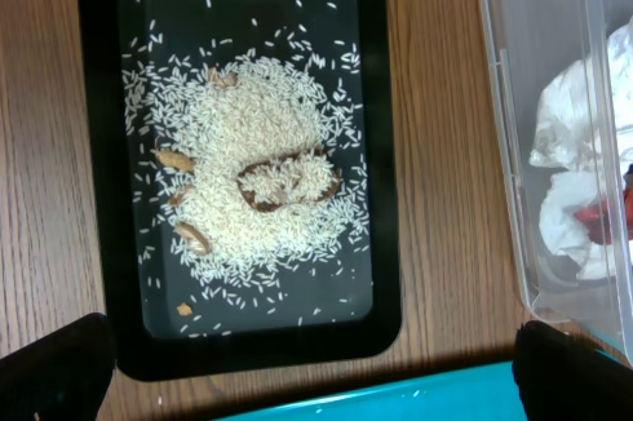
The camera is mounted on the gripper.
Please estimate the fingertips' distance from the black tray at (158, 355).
24.2 centimeters
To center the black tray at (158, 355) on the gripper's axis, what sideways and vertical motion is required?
left by 11.2 centimeters, down by 16.2 centimeters
